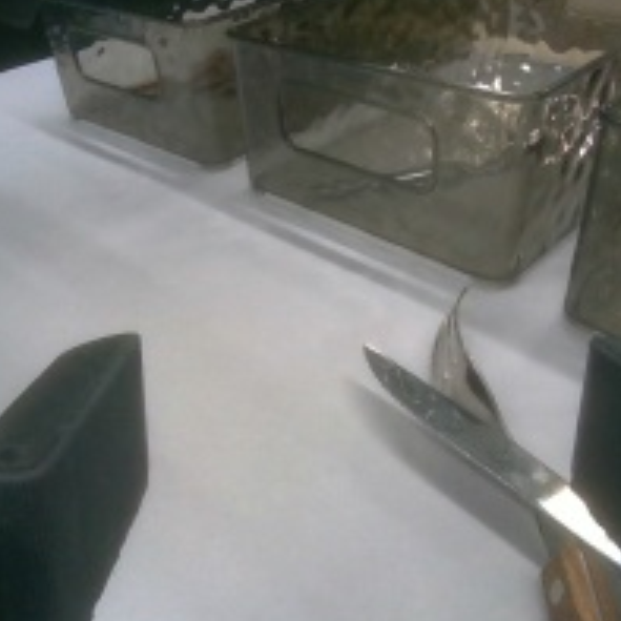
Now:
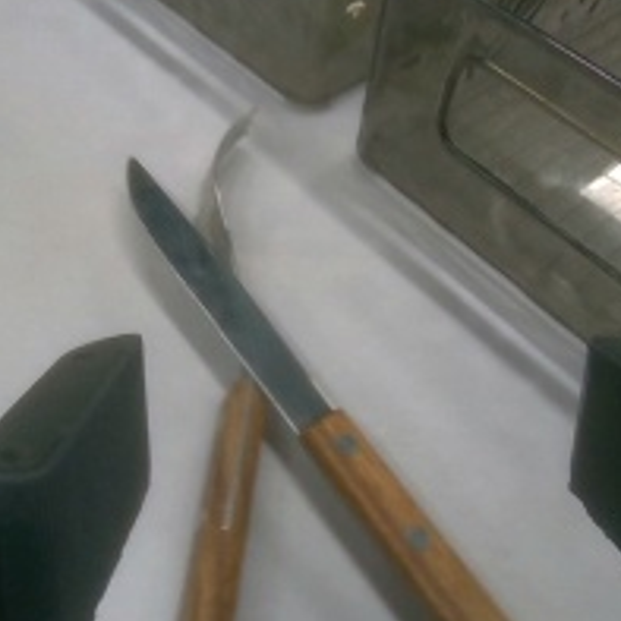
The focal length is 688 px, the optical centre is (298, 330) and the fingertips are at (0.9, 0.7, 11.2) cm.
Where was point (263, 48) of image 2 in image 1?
[447, 239]
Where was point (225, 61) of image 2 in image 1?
[405, 257]
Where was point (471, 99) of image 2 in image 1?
out of view
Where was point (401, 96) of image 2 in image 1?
out of view
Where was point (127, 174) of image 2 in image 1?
[368, 359]
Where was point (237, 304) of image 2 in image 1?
[517, 457]
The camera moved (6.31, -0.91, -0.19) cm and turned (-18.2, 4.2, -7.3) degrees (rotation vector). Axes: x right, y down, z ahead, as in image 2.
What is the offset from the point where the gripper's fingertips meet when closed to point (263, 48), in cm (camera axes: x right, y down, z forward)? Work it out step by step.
In image 1: (447, 239)
Lens distortion: small
Corrected for the turn = (447, 239) rotated by (18.2, -4.2, 7.3) degrees = (432, 21)
Shift in x = 432 - 263 = 169 px
Pixels from centre = 432 - 298 = 134 px
Depth = (focal length * move right - pixels from centre * move ahead) / shift = (688 * 6.31 - 134 * (-0.19)) / 169 = (4341.28 - (-25.46)) / 169 = 4366.74 / 169 = 25.8 cm
Right of the camera = (x - centre x) * depth / focal length = (263 - 298) * 25.8 / 688 = -1.3 cm
Down from the camera = (y - centre y) * depth / focal length = (48 - 330) * 25.8 / 688 = -10.6 cm
From the fingertips = (right, down, depth) - fingertips = (-1.3, -10.6, 25.8) - (0.9, 0.7, 11.2) = (-2.2, -11.3, 14.6) cm
If I closed now, would that point be between the fingertips? no
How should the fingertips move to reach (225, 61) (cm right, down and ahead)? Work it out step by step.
In image 1: (405, 257)
Lens distortion: small
Corrected for the turn = (405, 257) rotated by (18.2, -4.2, 7.3) degrees = (384, 35)
Shift in x = 384 - 225 = 159 px
Pixels from centre = 384 - 298 = 86 px
Depth = (focal length * move right - pixels from centre * move ahead) / shift = (688 * 6.31 - 86 * (-0.19)) / 159 = (4341.28 - (-16.34)) / 159 = 4357.62 / 159 = 27.4 cm
Right of the camera = (x - centre x) * depth / focal length = (225 - 298) * 27.4 / 688 = -2.9 cm
Down from the camera = (y - centre y) * depth / focal length = (61 - 330) * 27.4 / 688 = -10.7 cm
From the fingertips = (right, down, depth) - fingertips = (-2.9, -10.7, 27.4) - (0.9, 0.7, 11.2) = (-3.8, -11.4, 16.2) cm
If I closed now, would that point be between the fingertips? no
